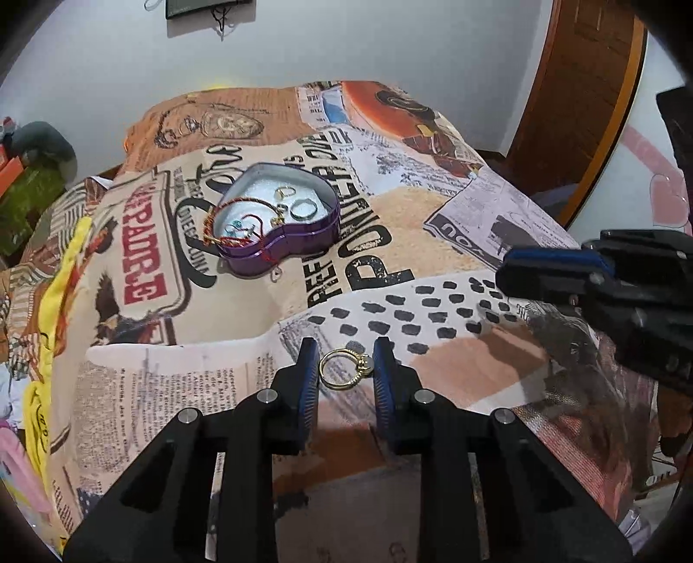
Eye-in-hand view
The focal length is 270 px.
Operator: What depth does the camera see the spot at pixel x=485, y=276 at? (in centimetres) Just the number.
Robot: 17.9
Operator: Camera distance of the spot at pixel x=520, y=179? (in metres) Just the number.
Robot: 1.672
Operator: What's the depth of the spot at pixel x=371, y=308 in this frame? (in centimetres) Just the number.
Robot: 15.3
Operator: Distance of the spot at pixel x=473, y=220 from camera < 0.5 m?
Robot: yes
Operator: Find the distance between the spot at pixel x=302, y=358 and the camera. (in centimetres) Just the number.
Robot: 10.4
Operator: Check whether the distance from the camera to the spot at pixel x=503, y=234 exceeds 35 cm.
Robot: no
